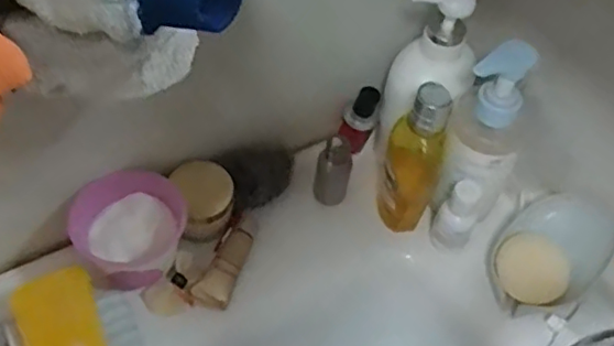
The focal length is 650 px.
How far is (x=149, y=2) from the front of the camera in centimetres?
31.4

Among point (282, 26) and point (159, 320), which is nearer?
point (159, 320)

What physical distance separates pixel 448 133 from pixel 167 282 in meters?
0.269

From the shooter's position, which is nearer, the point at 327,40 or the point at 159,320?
the point at 159,320

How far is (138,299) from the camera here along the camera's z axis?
528 mm

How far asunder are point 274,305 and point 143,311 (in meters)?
0.114

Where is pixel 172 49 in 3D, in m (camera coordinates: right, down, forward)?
(-0.079, -0.072, 0.382)

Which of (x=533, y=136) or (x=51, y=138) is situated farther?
(x=533, y=136)

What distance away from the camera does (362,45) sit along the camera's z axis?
2.009 feet

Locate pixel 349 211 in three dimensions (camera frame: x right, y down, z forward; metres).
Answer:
(0.040, 0.036, 0.623)

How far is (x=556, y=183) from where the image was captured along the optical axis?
583 mm

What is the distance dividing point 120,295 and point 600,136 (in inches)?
16.69

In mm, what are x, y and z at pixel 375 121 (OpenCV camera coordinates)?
(64, -48, 609)

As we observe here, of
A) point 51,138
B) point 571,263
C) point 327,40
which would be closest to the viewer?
point 51,138

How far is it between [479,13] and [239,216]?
0.983ft

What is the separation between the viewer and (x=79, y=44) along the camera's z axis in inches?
13.55

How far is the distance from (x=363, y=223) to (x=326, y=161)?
8.1cm

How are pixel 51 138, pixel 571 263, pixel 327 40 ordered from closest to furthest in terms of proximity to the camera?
1. pixel 51 138
2. pixel 571 263
3. pixel 327 40

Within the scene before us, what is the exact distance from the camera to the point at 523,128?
1.872 ft

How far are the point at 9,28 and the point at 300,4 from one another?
11.43 inches

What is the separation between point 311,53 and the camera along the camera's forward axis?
0.602m

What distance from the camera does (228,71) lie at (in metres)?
0.568

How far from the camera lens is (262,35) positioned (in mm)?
572
